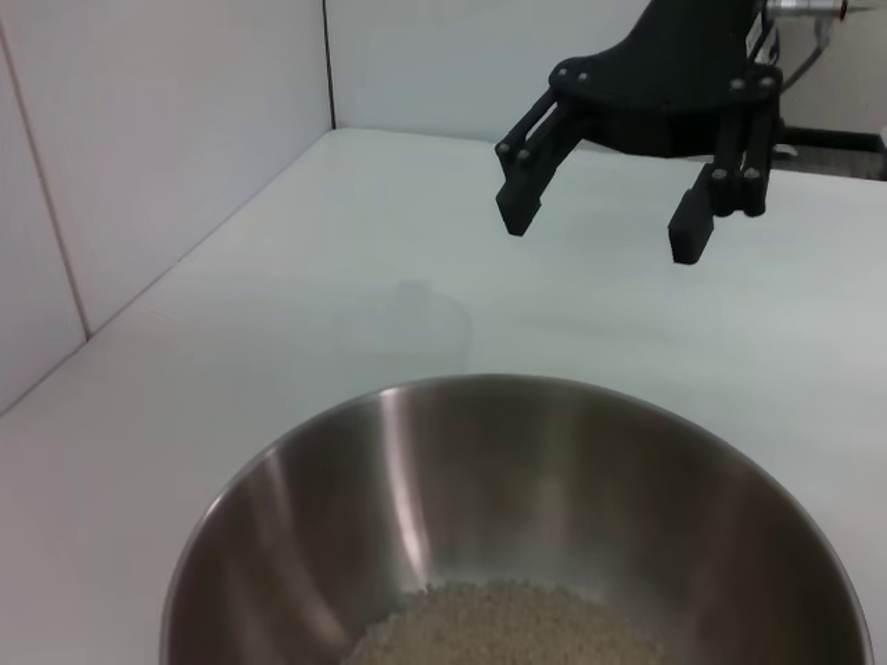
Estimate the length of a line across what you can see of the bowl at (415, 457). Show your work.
Real size ~ 21.4 cm
Opposite edges: (201, 520), (811, 520)
Size in the image = 811 - 201 = 610 px
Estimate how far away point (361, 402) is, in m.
0.351
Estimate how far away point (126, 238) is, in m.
0.571
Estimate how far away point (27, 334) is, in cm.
49.9
